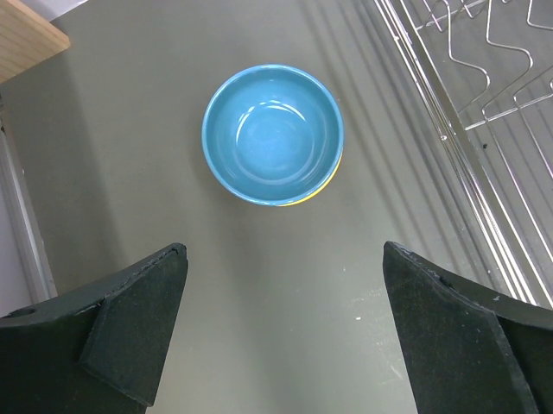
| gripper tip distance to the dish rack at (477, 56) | 31 cm |
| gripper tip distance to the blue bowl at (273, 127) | 19 cm |
